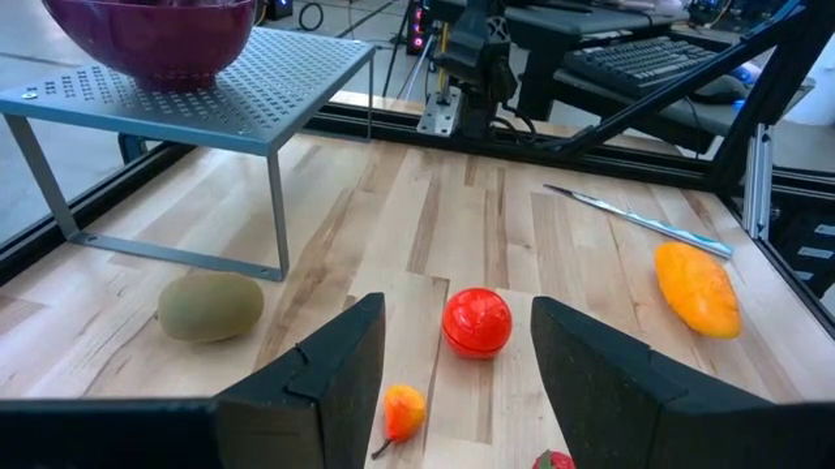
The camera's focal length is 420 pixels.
### Gripper should close in on the red ball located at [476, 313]. Down or up in the image?
A: down B: up
A

### Can you tell if the brown kiwi is to the left of your hand?
A: Yes B: No
A

### To reach the brown kiwi, which way would the red ball need to slide across the image, right or left?
A: left B: right
A

### Is the gripper's fingertip position past the brown kiwi after moving 300 mm forward?
A: No B: Yes
B

